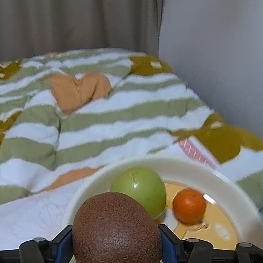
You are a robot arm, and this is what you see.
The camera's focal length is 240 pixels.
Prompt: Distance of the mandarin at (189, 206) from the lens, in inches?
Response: approx. 9.0 in

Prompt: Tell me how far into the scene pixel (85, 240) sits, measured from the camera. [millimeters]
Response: approx. 118 mm

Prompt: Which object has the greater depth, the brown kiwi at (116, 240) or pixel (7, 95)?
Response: pixel (7, 95)

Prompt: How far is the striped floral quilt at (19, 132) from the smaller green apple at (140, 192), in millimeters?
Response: approx. 448 mm

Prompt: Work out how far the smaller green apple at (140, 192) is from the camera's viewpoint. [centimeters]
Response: approx. 21.6 cm

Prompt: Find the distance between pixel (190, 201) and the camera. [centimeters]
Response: approx. 23.1 cm

